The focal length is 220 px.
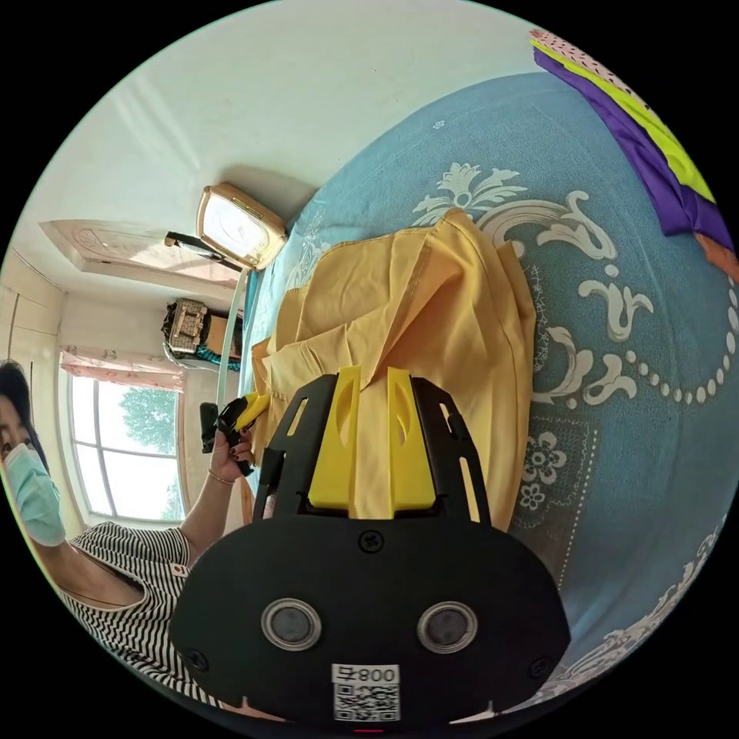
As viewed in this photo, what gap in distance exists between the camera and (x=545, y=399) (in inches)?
4.39

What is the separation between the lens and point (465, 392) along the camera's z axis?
0.475 ft

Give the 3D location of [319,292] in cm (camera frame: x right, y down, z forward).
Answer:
(-7.3, -11.3, 27.6)

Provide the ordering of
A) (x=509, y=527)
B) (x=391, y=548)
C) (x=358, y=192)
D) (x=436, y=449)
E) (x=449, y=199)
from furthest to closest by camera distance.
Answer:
1. (x=358, y=192)
2. (x=449, y=199)
3. (x=509, y=527)
4. (x=436, y=449)
5. (x=391, y=548)

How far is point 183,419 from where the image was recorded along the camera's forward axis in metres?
2.107

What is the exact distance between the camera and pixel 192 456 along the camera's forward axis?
7.200 ft

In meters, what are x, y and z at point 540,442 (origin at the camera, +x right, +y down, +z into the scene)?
(0.108, 0.043, 0.110)

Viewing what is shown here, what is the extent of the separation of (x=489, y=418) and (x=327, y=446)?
0.106 m

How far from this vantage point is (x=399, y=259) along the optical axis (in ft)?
0.671

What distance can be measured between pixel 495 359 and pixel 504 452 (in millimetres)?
60

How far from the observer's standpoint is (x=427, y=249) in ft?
0.510

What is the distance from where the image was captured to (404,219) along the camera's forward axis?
0.721 ft

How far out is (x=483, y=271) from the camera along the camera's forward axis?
126mm

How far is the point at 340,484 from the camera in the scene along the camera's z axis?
0.063 meters

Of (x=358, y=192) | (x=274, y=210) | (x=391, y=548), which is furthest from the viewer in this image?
(x=274, y=210)

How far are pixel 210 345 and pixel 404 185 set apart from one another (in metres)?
2.366

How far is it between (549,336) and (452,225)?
0.363 ft

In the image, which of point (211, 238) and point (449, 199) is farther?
point (211, 238)

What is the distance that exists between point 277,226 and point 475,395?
741 millimetres

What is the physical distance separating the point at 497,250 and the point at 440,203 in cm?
10.3

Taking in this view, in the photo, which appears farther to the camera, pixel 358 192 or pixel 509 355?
pixel 358 192

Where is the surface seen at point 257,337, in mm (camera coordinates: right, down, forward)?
(-402, -131, 685)
